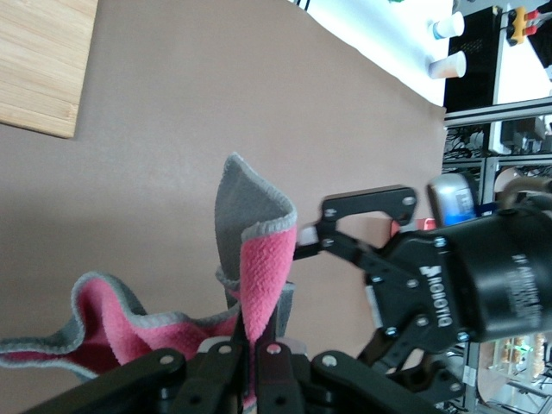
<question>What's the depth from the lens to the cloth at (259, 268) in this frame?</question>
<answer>The cloth at (259, 268) sits about 140 mm away.</answer>
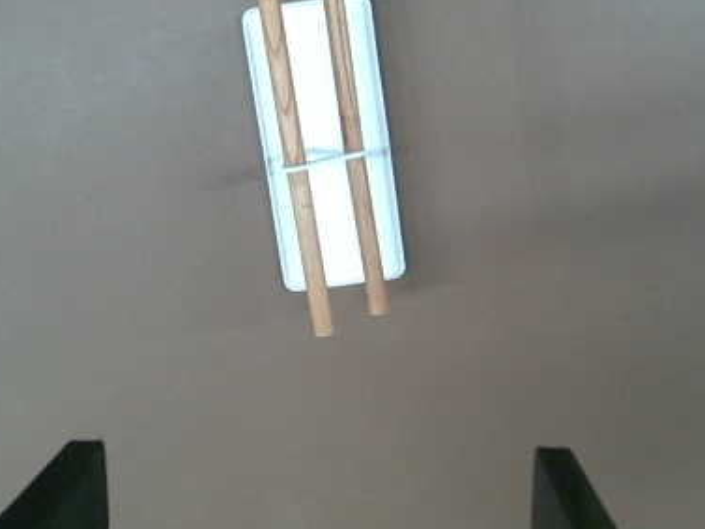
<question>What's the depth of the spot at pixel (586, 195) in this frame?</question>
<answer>The spot at pixel (586, 195) sits about 617 mm away.</answer>
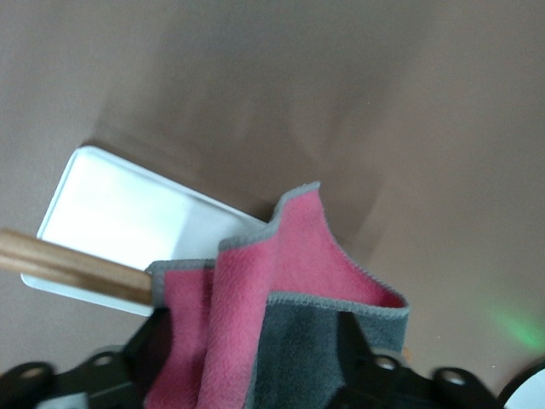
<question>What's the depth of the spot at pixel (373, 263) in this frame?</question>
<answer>The spot at pixel (373, 263) sits about 315 mm away.</answer>
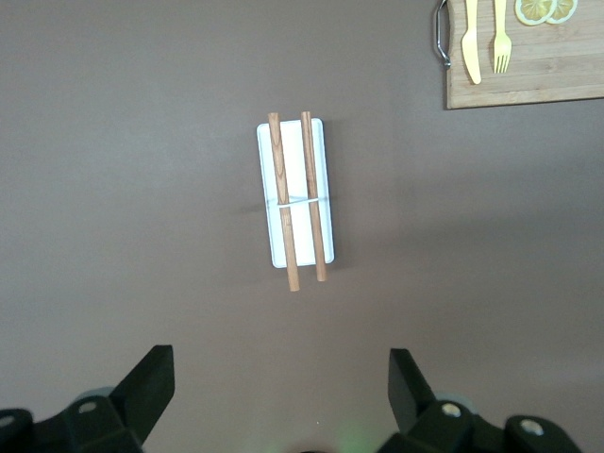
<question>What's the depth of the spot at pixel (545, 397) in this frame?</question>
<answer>The spot at pixel (545, 397) sits about 685 mm away.</answer>
